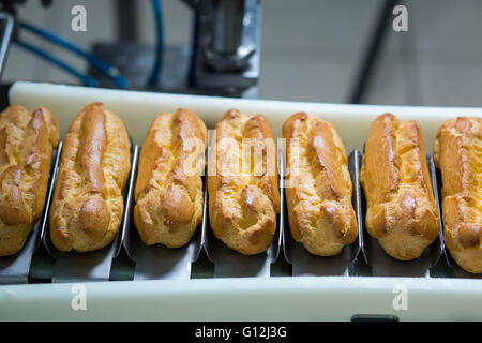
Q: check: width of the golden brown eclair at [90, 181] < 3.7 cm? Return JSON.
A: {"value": false}
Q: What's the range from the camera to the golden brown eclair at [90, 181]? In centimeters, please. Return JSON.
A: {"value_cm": 69.8}
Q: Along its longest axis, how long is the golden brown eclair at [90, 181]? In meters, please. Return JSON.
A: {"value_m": 0.120}
